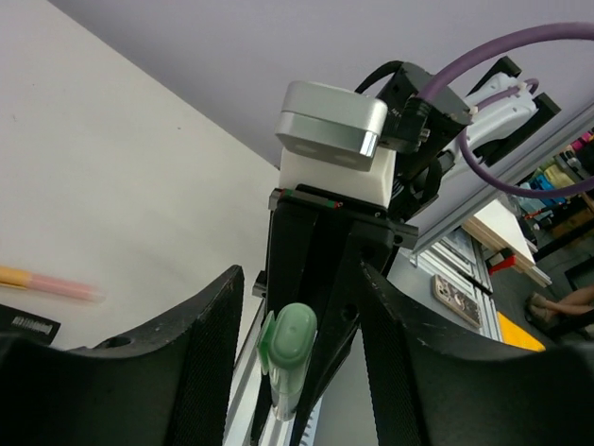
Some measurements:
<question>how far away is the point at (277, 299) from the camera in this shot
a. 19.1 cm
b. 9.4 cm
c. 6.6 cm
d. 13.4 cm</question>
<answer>a</answer>
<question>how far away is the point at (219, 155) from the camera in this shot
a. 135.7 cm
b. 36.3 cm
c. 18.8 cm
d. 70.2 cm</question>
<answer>d</answer>
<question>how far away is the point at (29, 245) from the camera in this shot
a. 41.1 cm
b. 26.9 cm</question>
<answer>a</answer>
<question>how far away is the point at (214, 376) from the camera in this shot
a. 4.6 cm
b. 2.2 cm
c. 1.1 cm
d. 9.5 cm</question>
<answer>d</answer>
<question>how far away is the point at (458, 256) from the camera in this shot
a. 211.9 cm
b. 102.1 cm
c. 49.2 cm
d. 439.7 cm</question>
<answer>b</answer>
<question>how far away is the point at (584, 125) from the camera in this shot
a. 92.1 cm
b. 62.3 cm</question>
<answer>b</answer>
